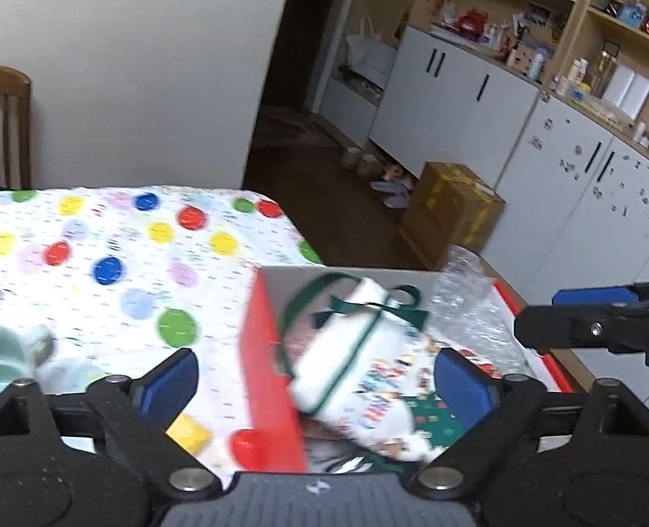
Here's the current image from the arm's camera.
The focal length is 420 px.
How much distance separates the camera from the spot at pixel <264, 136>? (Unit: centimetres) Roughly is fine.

About 269 cm.

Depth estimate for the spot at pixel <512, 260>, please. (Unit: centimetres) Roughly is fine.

Looks like 192 cm.

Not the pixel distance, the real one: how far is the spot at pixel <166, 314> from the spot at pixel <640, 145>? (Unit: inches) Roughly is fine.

Roughly 74 in in a straight line.

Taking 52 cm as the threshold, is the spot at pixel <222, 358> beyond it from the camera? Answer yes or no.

No.

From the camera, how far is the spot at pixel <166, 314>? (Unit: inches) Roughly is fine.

17 in or so.

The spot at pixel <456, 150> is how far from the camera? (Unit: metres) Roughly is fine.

About 2.11 m from the camera.

